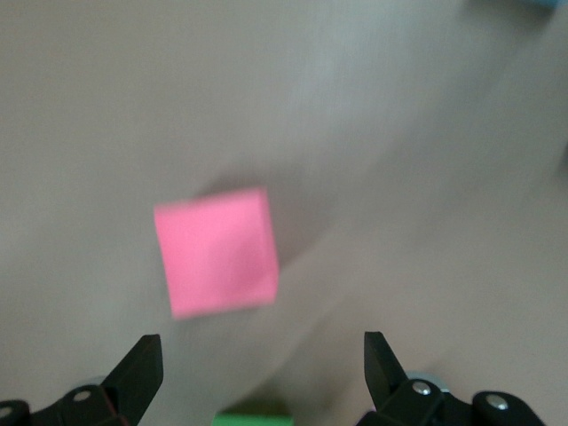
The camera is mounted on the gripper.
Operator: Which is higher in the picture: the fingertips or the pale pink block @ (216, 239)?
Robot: the pale pink block @ (216, 239)
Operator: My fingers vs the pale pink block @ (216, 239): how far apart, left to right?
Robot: left: 2.8 centimetres
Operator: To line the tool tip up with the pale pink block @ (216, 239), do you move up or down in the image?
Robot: up
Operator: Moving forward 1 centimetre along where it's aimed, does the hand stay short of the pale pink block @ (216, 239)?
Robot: yes
